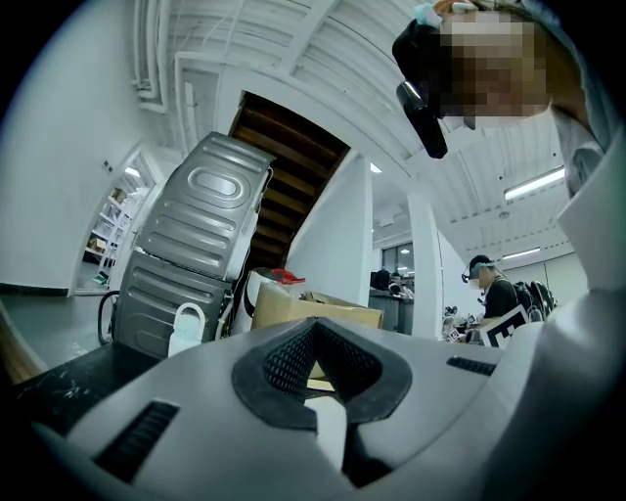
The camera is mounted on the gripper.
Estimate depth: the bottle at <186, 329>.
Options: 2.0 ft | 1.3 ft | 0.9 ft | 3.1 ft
0.9 ft
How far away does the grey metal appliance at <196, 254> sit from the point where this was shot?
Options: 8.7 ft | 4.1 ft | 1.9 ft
1.9 ft
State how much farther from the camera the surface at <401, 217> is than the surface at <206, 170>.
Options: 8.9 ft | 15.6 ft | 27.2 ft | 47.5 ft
15.6 ft
